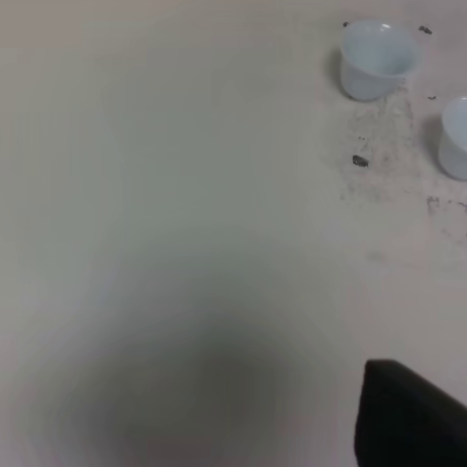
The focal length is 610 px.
Find any cups. Give the pixel, then the depth in centimetres. Answer in JSON.
Answer: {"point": [374, 59], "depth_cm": 46.1}
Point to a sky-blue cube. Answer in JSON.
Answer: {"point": null}
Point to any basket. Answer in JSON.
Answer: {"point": null}
